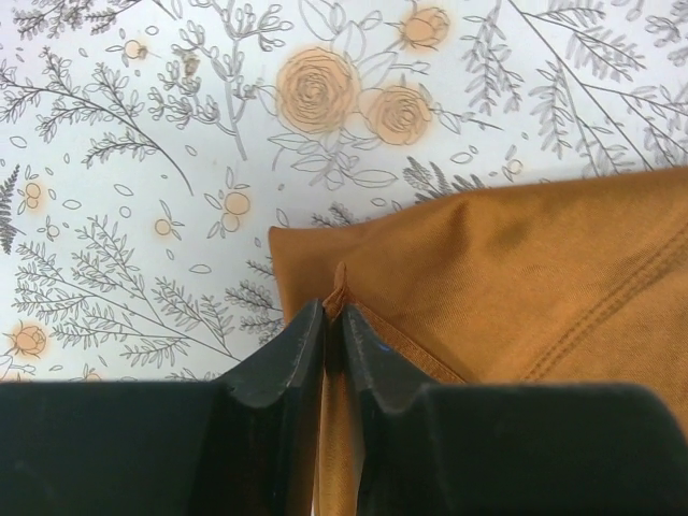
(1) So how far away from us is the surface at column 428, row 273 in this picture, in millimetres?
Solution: 180mm
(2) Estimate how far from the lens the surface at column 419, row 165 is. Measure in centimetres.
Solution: 19.3cm
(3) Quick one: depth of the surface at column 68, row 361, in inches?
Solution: 9.2in
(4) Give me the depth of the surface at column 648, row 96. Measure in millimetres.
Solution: 176mm
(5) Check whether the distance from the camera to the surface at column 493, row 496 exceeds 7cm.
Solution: no
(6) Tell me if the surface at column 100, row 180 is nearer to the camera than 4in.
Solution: no
